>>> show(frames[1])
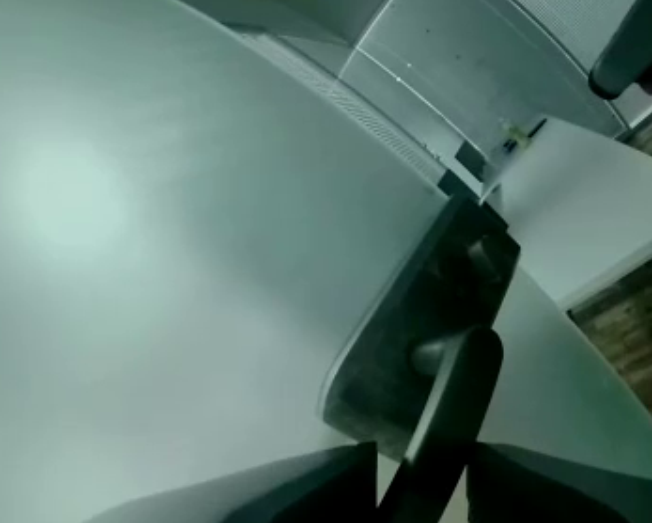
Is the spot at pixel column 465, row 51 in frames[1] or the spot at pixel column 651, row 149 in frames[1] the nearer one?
spot at pixel column 651, row 149 in frames[1]
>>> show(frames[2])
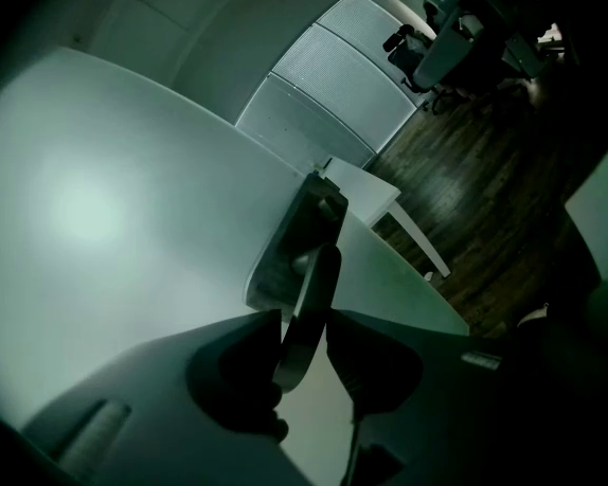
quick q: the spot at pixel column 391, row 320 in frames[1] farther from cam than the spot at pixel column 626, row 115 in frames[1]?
no
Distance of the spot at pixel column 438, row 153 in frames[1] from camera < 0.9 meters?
no
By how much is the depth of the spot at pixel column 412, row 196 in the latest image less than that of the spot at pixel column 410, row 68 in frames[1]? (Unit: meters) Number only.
0.81
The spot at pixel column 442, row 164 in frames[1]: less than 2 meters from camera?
yes
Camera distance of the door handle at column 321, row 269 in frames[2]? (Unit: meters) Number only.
0.10
